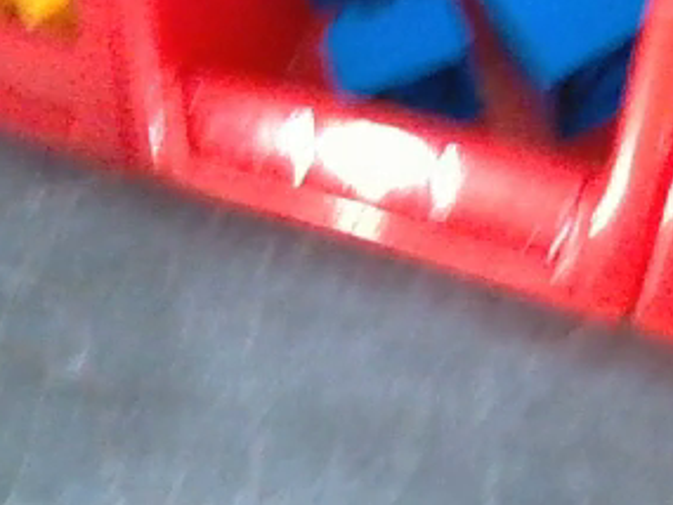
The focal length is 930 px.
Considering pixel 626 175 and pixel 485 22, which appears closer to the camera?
pixel 626 175

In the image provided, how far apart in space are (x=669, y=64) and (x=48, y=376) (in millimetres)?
175

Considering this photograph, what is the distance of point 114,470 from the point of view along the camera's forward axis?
0.766ft

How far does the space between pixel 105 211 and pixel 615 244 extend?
0.482 ft

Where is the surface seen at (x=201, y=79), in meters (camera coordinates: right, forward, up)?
(-0.029, 0.210, 0.038)

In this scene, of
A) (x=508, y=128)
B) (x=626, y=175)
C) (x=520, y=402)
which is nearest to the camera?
(x=626, y=175)

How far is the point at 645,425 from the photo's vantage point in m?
0.200

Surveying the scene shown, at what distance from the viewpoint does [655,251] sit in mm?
170

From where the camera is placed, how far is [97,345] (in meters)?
0.248

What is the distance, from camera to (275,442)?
224 millimetres

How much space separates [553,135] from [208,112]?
82mm

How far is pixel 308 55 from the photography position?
0.255 meters

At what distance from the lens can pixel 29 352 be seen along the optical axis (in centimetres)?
25.3

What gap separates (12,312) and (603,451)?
0.531 feet

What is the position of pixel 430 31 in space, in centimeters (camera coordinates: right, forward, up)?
(2.2, 21.2, 4.9)

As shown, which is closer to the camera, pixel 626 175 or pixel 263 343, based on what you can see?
pixel 626 175

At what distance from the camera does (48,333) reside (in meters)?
0.253
